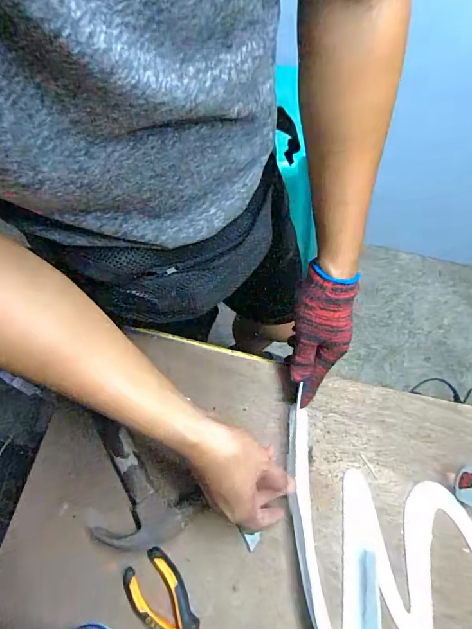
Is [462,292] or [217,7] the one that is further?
[462,292]

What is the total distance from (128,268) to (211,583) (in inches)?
13.83

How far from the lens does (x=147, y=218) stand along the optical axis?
1.179ft

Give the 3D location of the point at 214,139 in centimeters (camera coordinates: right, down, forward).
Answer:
(-1.7, -14.0, 32.1)

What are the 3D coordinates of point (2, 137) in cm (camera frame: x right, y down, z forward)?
(-13.1, -9.9, 23.1)

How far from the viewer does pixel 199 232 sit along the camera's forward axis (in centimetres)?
37.7

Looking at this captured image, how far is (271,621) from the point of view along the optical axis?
0.417 m

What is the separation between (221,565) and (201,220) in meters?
0.374

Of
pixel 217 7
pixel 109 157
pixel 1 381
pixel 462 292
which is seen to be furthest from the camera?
pixel 462 292

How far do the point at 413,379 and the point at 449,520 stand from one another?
2.932 ft

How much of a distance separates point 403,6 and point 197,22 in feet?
0.569

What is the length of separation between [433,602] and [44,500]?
0.453m

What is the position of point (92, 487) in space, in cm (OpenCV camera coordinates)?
(-17.2, 20.9, 47.3)

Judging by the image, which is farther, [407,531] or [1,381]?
[1,381]

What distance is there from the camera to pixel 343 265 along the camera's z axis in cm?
40.3

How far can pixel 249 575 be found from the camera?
1.420ft

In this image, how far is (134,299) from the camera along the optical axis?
42.2cm

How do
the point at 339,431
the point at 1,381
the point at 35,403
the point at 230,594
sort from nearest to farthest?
the point at 230,594 → the point at 339,431 → the point at 1,381 → the point at 35,403

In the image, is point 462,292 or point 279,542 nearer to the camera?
point 279,542

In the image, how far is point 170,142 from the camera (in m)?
0.299

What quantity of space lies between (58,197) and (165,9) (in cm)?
14.0

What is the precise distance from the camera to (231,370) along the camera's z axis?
1.731ft

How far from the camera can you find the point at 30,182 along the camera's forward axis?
26.8 centimetres
